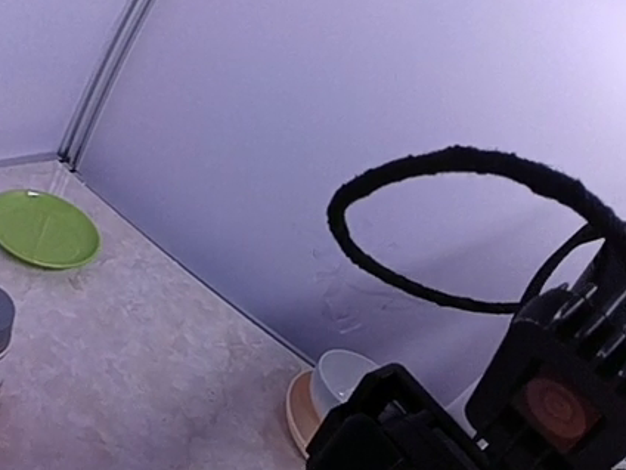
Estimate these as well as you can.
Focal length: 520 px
Report the point-to-point distance between point (242, 380) and point (378, 28). In cm, please. Answer in a sentence.
Answer:
The real-world distance between point (242, 380) and point (378, 28) is approximately 47.3 cm.
For this image, is point (487, 201) less than 160 cm away from the camera?
Answer:
yes
How much distance separates the camera from point (377, 201)? In cm, please. Answer in a sentence.
Answer:
In camera coordinates, point (377, 201) has a depth of 70.0 cm.
